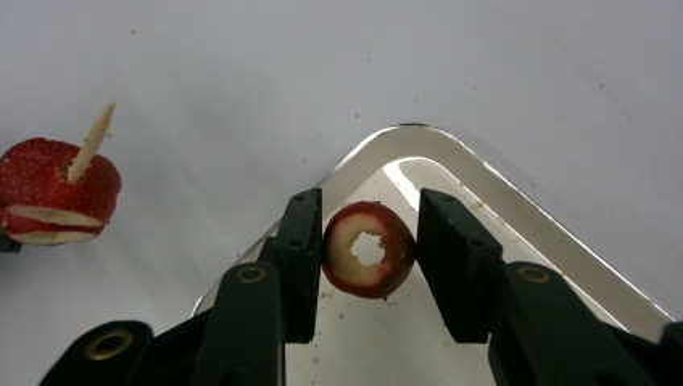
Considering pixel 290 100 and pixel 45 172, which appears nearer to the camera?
pixel 45 172

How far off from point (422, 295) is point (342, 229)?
0.255 feet

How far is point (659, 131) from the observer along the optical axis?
14.4 cm

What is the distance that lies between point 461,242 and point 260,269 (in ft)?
0.136

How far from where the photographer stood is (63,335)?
18.8 centimetres

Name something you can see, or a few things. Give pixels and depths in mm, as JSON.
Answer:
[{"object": "tray floor", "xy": [379, 344], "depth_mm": 147}, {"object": "cored red slice", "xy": [369, 248], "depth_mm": 156}]

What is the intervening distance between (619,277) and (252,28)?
0.216m

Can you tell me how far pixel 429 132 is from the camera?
148 mm

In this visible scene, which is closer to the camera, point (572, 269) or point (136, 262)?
point (572, 269)

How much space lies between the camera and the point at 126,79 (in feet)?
0.737

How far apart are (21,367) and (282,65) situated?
0.716 ft

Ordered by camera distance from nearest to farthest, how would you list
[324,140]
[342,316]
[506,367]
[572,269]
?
1. [506,367]
2. [572,269]
3. [342,316]
4. [324,140]

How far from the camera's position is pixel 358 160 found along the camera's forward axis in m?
0.157

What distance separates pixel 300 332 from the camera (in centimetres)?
7.4

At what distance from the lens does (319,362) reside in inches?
5.94

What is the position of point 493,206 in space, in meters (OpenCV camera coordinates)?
(0.065, 0.006, 0.148)

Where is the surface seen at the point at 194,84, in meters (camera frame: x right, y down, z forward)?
(-0.088, -0.065, 0.210)

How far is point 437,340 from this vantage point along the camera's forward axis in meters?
0.142
